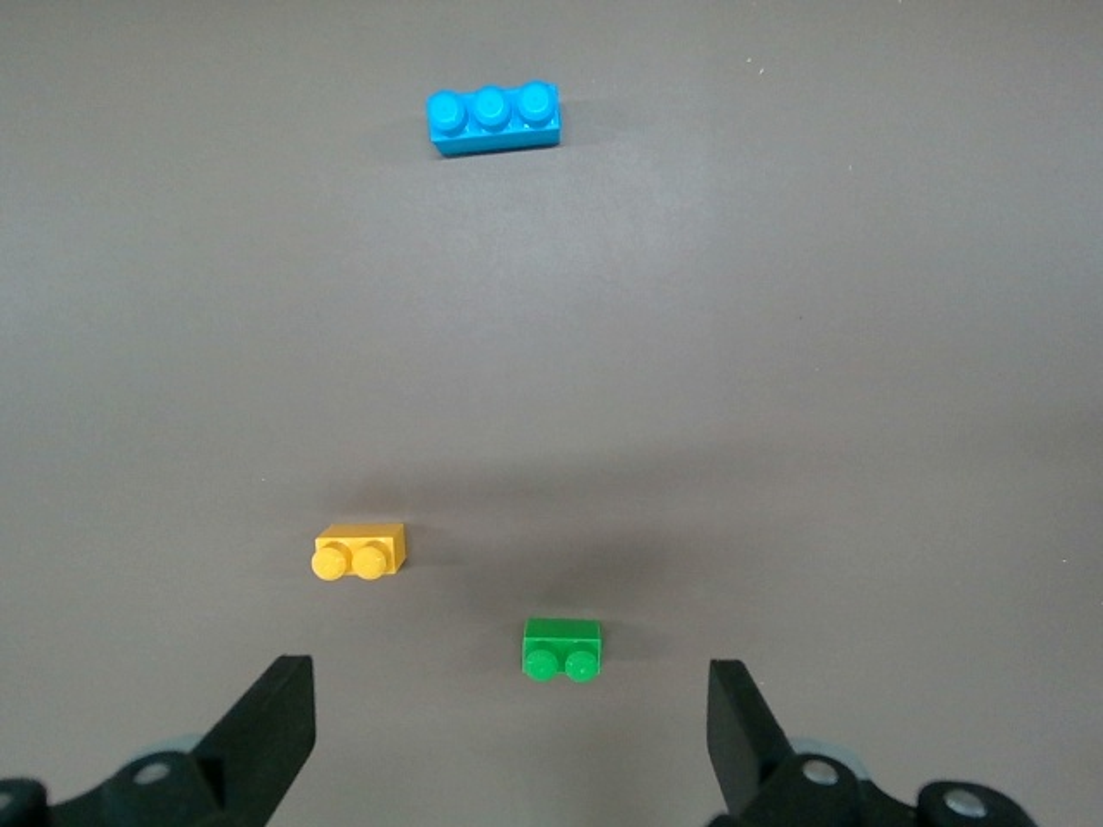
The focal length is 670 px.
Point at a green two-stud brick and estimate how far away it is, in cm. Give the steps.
Location: (557, 645)
Edges: (523, 650), (600, 650)
Apparent size = 600 - 523 = 77 px
Physical size: about 6.2 cm
Depth = focal length * physical size / apparent size = 670 * 6.2 / 77 = 53.9 cm
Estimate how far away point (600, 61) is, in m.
0.509
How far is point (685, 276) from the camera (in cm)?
53.2
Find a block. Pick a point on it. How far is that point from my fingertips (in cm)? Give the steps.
Where the fingertips would meet: at (514, 673), depth: about 16.4 cm
Block: at (495, 119), depth: about 46.9 cm
Forward = object depth - fingertip depth = 46.9 - 16.4 = 30.5 cm
Right of the fingertips: about -3.3 cm
Down from the fingertips: about -27.5 cm
Straight-line distance = sqrt(forward^2 + right^2 + down^2) = sqrt(30.5^2 + (-3.3)^2 + (-27.5)^2) = 41.2 cm
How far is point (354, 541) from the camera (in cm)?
52.5
